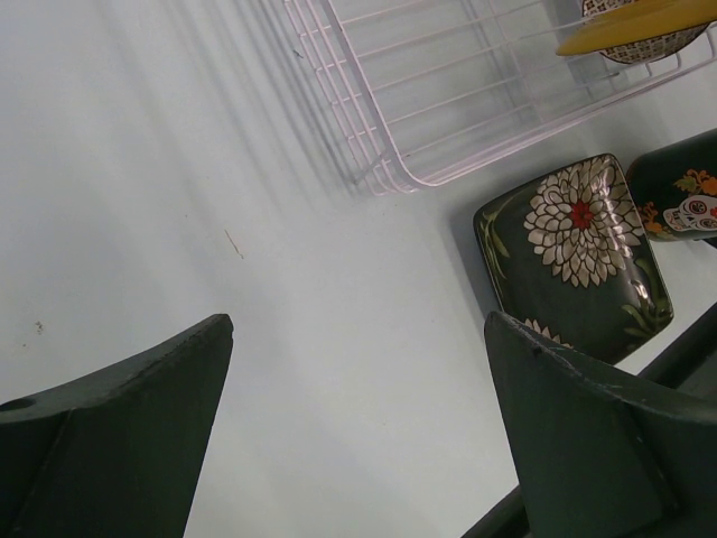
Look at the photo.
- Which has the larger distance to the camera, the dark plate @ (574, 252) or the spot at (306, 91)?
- the dark plate @ (574, 252)
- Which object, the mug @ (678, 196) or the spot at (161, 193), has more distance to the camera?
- the mug @ (678, 196)
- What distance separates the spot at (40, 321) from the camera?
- roughly 29.0 cm
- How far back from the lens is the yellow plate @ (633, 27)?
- roughly 31.3 cm
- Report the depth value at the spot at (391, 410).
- roughly 36.5 cm
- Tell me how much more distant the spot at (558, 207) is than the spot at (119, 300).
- roughly 12.6 cm
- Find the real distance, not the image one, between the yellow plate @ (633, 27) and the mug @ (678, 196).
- roughly 18.6 cm
